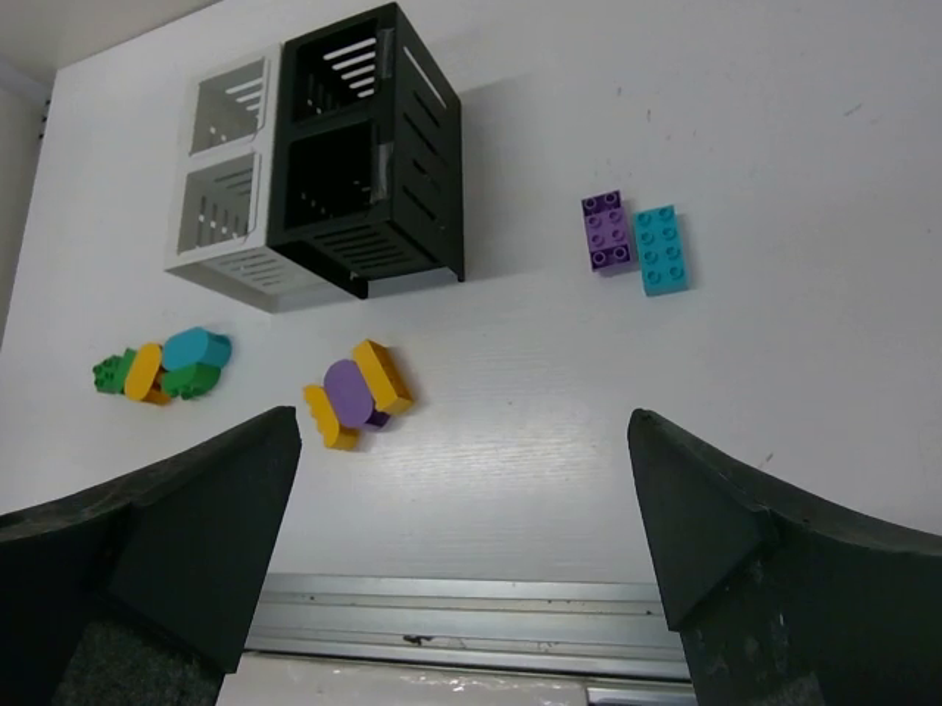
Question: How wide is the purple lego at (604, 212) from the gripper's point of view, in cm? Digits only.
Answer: 3.4

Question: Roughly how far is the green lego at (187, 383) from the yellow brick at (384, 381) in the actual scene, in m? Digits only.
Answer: 0.227

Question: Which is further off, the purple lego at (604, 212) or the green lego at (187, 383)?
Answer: green lego

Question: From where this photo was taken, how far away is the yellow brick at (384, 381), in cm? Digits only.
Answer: 48.1

